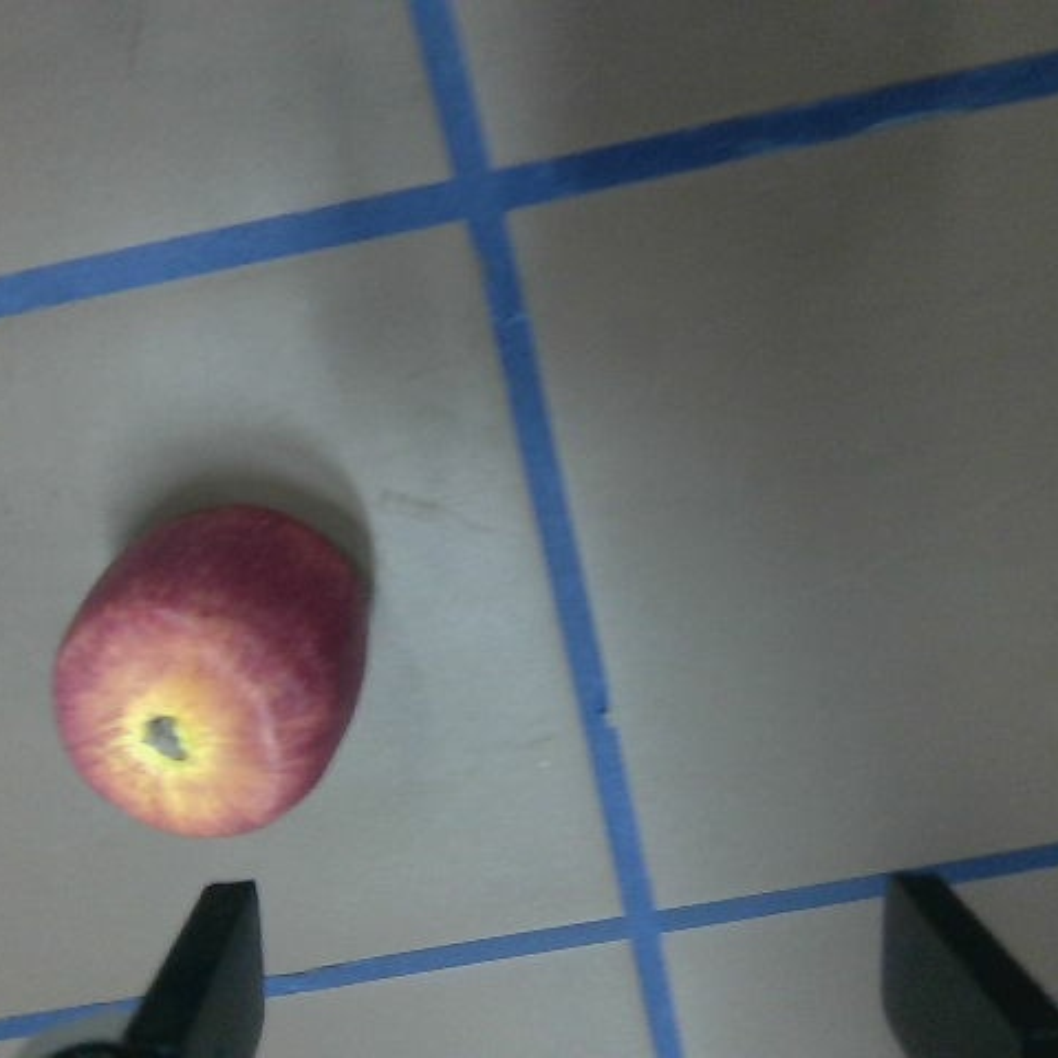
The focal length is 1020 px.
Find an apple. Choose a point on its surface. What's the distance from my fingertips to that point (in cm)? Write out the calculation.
Where the fingertips would meet: at (565, 899), depth ≈ 16.0 cm
Apple: at (208, 662), depth ≈ 23.1 cm
Forward = object depth - fingertip depth = 23.1 - 16.0 = 7.1 cm
Right of the fingertips ≈ -7.5 cm
Down from the fingertips ≈ -2.8 cm
Total distance = √(forward² + right² + down²) = √(7.1² + (-7.5)² + (-2.8)²) = 10.7 cm
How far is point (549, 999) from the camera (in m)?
0.35
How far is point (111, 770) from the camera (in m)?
0.24
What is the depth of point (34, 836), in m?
0.32
